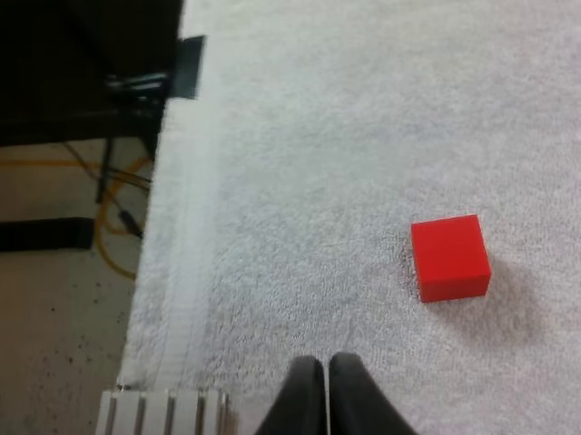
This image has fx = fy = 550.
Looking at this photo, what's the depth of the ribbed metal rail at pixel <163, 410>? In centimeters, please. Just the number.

32.9

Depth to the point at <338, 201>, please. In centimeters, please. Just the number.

38.6

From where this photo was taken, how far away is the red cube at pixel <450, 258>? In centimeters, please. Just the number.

30.9

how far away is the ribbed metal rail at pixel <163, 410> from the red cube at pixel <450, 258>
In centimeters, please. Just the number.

18.9

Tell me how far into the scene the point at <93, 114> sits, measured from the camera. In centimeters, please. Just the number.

52.6

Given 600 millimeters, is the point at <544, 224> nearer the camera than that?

Yes

